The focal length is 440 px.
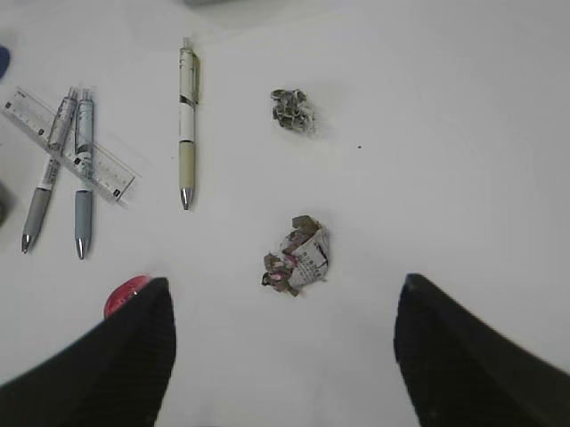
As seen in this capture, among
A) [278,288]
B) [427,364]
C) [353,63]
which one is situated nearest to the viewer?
[427,364]

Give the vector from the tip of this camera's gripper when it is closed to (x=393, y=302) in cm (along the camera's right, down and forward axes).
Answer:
(7.2, 4.5, 17.1)

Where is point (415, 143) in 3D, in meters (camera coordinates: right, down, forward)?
(0.091, -0.038, 0.311)

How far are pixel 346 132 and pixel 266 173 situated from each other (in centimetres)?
6.7

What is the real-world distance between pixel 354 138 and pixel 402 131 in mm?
34

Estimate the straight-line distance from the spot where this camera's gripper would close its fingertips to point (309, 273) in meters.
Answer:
0.180

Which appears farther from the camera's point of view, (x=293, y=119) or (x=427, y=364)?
(x=293, y=119)

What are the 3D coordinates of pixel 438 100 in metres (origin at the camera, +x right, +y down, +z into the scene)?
(0.108, -0.070, 0.314)

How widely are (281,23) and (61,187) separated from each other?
23.2cm

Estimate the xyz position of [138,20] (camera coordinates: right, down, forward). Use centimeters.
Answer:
(-13.3, -15.8, 39.5)

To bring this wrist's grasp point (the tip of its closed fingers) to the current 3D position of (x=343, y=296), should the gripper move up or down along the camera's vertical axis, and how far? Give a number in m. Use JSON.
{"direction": "down", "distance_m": 0.043}

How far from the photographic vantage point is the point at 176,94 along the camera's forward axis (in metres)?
0.369

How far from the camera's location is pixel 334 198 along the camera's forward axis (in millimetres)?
317

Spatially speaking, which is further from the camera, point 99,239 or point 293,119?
point 99,239

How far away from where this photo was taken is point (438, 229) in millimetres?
295

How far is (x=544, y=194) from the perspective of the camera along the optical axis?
284 millimetres

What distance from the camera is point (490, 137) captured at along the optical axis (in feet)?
0.984

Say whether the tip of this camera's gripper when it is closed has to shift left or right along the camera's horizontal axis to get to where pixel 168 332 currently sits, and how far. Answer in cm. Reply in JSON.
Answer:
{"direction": "left", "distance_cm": 2.9}

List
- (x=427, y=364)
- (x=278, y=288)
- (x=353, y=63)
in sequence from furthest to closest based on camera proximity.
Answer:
(x=353, y=63) > (x=278, y=288) > (x=427, y=364)

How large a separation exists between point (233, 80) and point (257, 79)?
21 millimetres

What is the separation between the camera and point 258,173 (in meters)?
0.336

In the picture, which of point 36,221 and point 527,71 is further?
point 36,221

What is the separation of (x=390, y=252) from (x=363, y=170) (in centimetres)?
6.2

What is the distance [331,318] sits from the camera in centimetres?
30.0

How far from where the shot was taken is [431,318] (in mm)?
95

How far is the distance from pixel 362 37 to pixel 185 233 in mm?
204

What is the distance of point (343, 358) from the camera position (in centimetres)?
29.3
